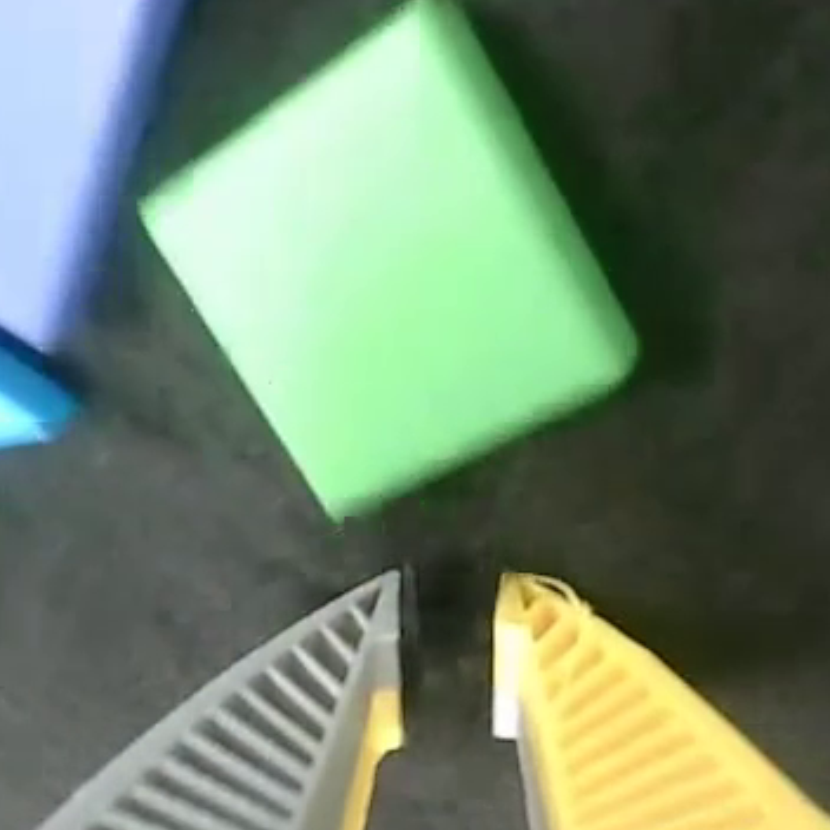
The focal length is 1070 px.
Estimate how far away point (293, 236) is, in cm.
11.5
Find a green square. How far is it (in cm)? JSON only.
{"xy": [378, 248], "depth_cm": 11.3}
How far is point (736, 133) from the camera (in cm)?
10.4
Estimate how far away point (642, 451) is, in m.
0.12
